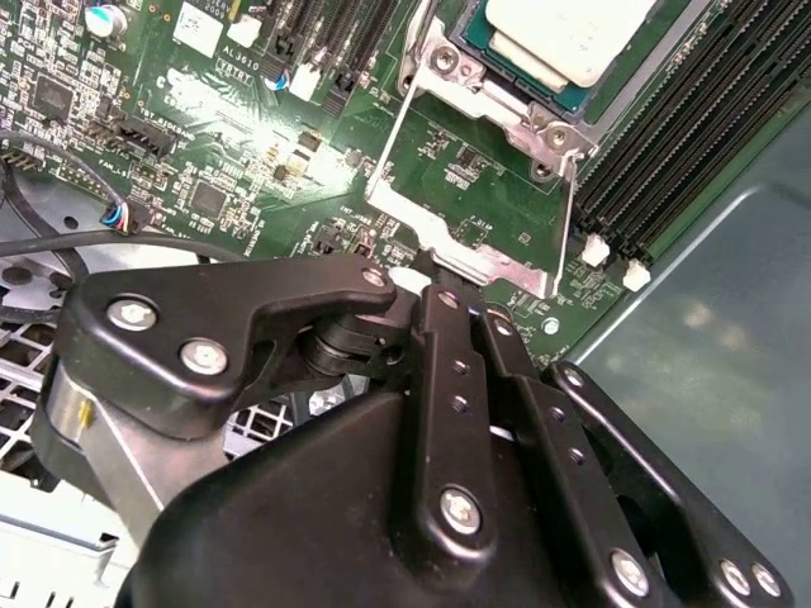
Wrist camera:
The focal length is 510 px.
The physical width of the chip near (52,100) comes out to 1.2 centimetres.
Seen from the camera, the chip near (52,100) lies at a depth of 16.9 centimetres.
